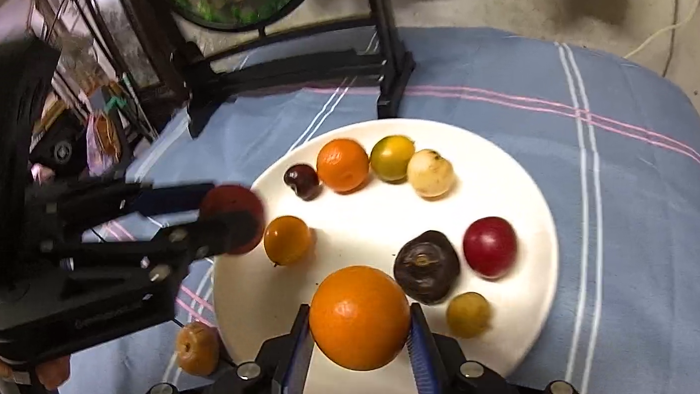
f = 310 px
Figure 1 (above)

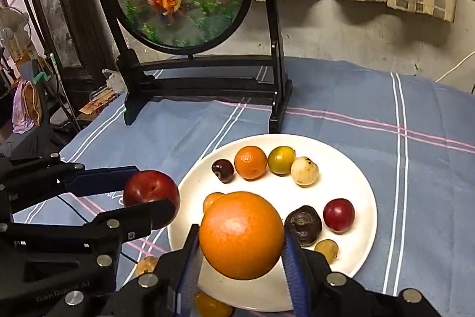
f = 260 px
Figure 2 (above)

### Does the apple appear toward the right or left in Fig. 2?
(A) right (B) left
A

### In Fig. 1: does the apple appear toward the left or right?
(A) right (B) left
B

